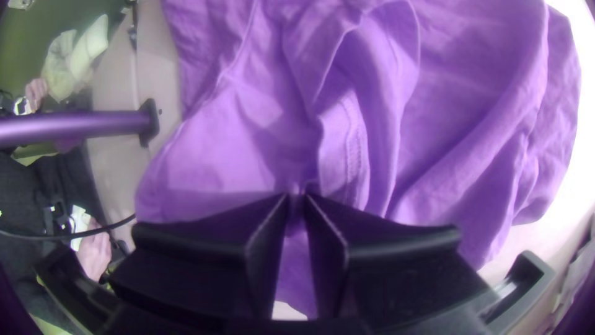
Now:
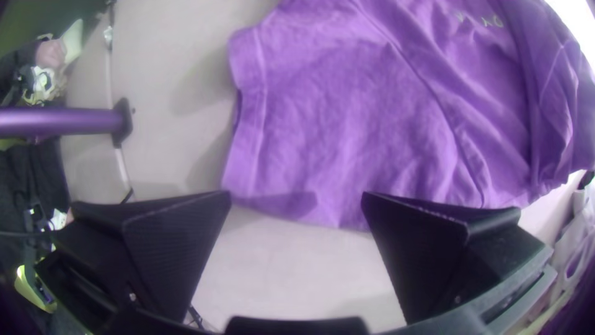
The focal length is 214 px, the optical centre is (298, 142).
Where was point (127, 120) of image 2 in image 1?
[154, 121]
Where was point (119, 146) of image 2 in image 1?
[146, 146]
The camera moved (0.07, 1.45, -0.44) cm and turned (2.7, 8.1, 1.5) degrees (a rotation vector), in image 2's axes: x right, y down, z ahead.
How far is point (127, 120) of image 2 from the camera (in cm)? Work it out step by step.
Same point in image 1: (154, 121)
Lens distortion: too large to triangulate
Estimated depth ≈ 18.1 cm
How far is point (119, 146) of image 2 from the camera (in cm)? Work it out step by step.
Same point in image 1: (146, 146)
Lens distortion: too large to triangulate
Estimated depth ≈ 19.1 cm
